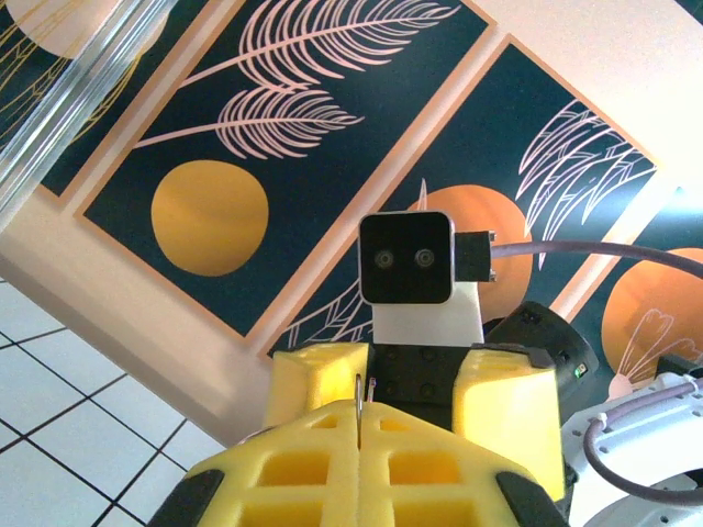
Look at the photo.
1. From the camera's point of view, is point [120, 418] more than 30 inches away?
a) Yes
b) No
b) No
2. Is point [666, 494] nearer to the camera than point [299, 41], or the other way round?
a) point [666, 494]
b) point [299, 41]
a) point [666, 494]
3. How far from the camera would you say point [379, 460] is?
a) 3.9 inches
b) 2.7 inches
b) 2.7 inches
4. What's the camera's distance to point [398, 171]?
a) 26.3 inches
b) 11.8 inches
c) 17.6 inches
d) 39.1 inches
a) 26.3 inches
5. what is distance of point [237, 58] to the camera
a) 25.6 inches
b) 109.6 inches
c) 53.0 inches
a) 25.6 inches
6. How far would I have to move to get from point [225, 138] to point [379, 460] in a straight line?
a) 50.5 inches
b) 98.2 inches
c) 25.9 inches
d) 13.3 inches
c) 25.9 inches
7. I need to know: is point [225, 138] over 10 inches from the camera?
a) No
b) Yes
b) Yes
